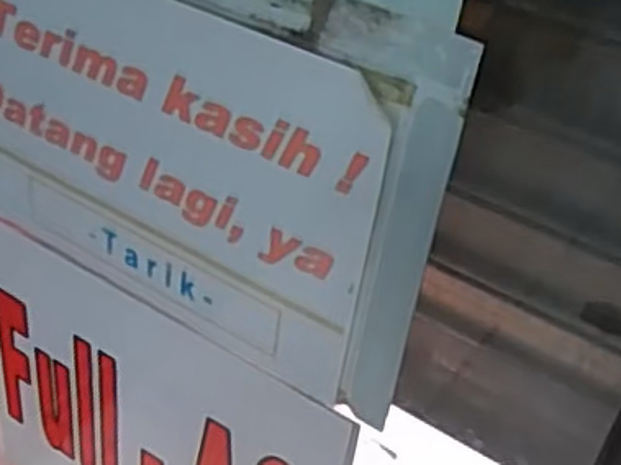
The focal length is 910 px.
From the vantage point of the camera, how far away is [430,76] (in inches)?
16.41

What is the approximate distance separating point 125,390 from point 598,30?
0.404 metres

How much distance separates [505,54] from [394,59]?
14.0cm

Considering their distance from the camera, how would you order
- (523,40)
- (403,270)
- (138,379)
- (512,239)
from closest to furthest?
(403,270)
(523,40)
(512,239)
(138,379)

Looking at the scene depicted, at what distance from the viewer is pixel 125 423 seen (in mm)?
692

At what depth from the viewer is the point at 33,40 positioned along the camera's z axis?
54.6 cm

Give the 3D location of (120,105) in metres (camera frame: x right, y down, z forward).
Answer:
(-0.111, -0.074, 0.529)

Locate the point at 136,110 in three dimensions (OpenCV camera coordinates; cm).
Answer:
(-10.0, -7.0, 52.3)

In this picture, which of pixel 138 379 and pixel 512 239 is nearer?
pixel 512 239

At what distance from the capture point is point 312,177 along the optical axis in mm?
477

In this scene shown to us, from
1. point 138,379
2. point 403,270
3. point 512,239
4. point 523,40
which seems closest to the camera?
point 403,270

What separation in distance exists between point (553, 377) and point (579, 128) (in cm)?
17.8

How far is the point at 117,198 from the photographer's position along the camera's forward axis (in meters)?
0.571

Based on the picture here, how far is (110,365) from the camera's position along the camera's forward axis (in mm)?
670

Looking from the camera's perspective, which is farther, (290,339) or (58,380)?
(58,380)

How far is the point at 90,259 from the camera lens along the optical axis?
24.37 inches

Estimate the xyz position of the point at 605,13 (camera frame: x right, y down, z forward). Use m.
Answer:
(0.150, -0.112, 0.498)

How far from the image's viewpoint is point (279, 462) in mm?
607

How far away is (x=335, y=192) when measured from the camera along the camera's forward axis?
1.550ft

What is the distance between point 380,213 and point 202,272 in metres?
0.142

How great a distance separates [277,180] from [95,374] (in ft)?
0.908

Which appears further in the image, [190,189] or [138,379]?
[138,379]

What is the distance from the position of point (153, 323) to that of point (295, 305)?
0.444 ft
